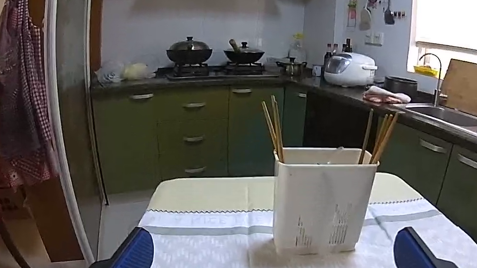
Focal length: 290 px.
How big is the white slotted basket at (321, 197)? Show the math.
Actual span: about 16.3 cm
Edge pixels: (324, 252), (326, 149)
Span in pixels = sqrt((326 - 324)^2 + (252 - 149)^2) = 103 px
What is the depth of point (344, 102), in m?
1.459
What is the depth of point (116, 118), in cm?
158.5
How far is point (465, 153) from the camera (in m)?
0.874
